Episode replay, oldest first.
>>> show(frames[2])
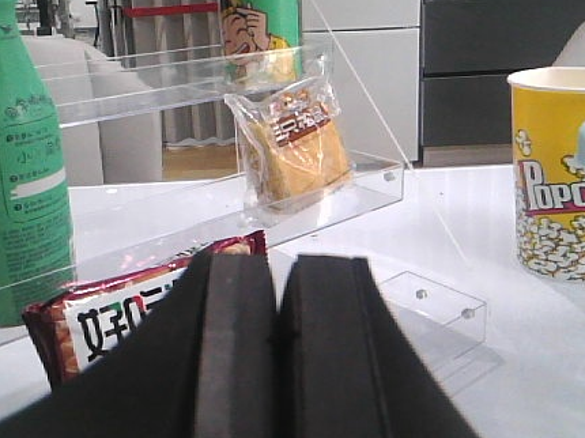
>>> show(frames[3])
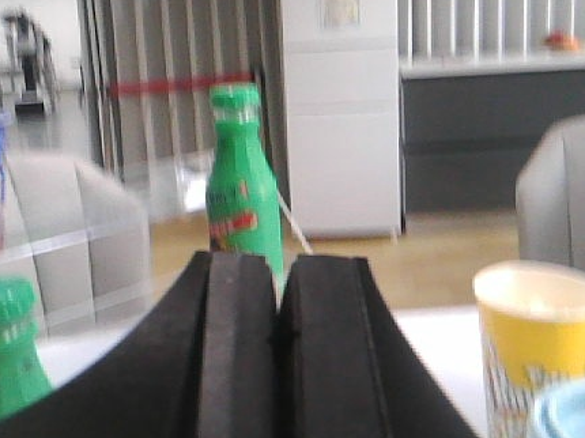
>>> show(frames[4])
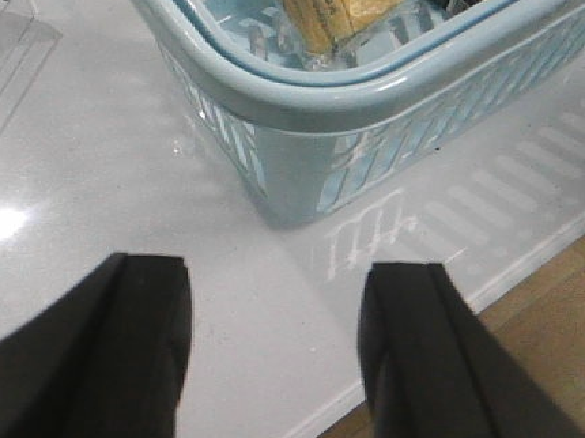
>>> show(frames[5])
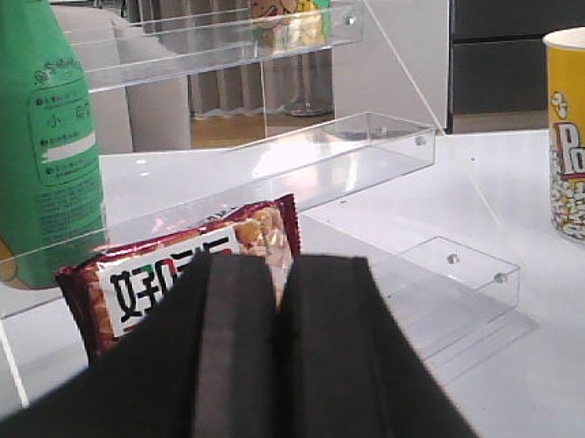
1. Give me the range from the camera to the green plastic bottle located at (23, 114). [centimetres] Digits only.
33.3
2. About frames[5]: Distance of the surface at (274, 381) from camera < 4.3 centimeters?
Nope.
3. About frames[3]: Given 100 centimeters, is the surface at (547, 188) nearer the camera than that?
Nope.
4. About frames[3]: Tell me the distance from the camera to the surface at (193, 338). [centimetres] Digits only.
8.8
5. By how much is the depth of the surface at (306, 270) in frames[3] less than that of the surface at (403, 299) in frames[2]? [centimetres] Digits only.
48.8
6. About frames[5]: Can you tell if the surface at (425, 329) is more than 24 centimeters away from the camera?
Yep.
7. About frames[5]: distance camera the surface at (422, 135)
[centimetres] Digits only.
54.0
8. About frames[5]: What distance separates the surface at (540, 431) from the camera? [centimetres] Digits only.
39.8
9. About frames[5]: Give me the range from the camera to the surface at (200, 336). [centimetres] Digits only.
9.1
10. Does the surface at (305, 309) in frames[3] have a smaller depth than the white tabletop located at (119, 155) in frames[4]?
Yep.
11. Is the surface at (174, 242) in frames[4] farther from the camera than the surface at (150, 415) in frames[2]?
Yep.
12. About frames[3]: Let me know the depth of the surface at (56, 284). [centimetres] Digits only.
145.7
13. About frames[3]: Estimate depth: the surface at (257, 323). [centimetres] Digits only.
9.7
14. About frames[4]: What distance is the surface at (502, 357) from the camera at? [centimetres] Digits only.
9.1
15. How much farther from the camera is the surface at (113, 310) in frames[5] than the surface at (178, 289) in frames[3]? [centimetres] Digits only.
23.7
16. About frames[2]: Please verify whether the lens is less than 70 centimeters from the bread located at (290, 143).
Yep.
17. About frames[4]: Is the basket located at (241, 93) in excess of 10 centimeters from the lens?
Yep.
